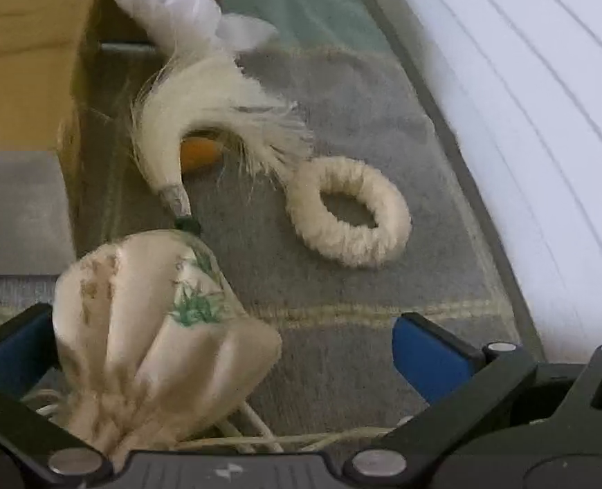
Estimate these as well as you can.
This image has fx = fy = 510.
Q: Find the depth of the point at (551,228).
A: 19.6 cm
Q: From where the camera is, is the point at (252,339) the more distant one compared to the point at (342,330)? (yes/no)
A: no
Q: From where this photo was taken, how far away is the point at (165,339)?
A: 11.7 cm
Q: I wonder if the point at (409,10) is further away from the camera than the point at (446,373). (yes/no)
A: yes
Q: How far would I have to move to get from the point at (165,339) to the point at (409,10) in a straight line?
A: 28.0 cm
